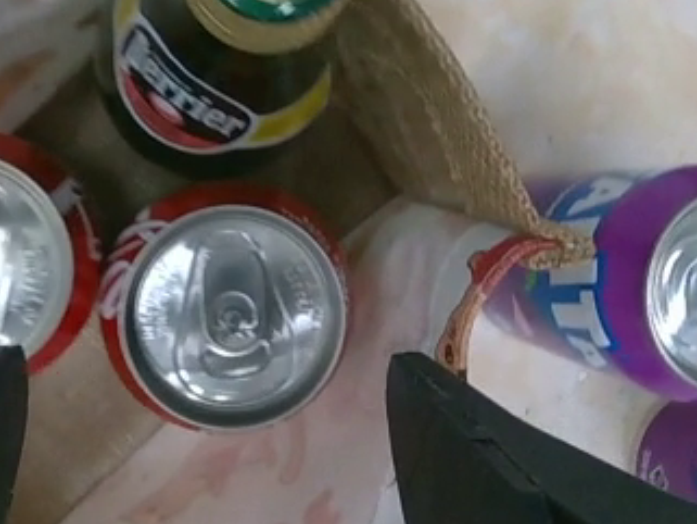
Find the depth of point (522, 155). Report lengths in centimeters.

~34 centimeters

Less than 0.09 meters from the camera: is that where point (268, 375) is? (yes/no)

no

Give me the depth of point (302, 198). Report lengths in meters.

~0.32 meters

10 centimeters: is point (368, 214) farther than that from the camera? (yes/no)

yes

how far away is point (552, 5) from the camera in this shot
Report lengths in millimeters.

~337 millimeters

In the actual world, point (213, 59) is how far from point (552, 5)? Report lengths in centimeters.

~21 centimeters

